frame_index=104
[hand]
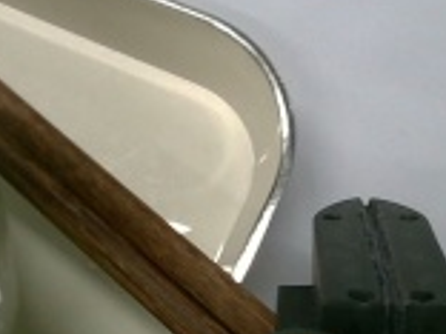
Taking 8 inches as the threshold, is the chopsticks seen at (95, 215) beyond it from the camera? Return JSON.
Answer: {"value": false}
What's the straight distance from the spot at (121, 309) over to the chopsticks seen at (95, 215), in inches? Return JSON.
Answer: {"value_in": 1.4}
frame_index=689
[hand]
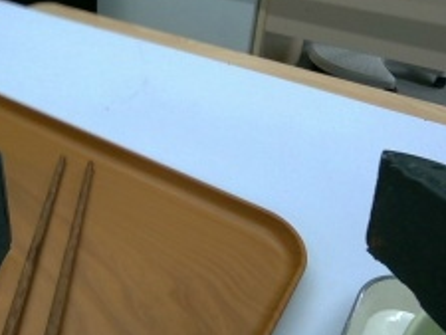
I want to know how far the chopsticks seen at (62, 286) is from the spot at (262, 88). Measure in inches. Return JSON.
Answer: {"value_in": 11.8}
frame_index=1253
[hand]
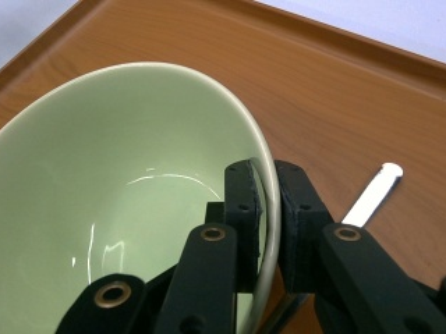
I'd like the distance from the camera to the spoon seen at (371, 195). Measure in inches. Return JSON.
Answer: {"value_in": 5.2}
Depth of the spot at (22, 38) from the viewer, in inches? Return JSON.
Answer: {"value_in": 11.4}
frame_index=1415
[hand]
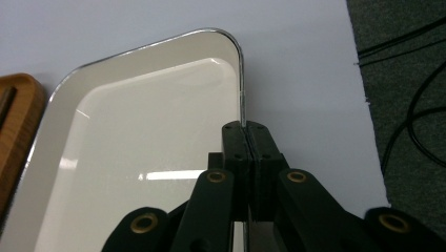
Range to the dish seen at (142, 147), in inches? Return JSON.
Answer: {"value_in": 5.5}
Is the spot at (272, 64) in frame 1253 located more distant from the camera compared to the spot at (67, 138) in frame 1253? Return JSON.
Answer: {"value": true}
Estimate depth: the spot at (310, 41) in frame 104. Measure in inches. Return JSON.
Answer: {"value_in": 5.8}
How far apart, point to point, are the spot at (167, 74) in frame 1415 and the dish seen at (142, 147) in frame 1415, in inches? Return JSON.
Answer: {"value_in": 2.2}
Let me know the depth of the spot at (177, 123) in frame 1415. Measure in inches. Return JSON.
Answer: {"value_in": 5.3}
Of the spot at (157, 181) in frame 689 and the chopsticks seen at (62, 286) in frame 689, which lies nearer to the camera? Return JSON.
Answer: {"value": "chopsticks seen at (62, 286) in frame 689"}
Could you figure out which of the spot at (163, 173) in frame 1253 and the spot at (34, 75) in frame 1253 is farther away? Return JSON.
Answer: {"value": "spot at (34, 75) in frame 1253"}
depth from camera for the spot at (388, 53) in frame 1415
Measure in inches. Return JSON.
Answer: {"value_in": 29.4}
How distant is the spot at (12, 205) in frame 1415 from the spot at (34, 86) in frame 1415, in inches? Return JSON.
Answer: {"value_in": 3.9}
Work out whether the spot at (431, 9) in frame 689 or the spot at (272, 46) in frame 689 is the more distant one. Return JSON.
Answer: {"value": "spot at (272, 46) in frame 689"}
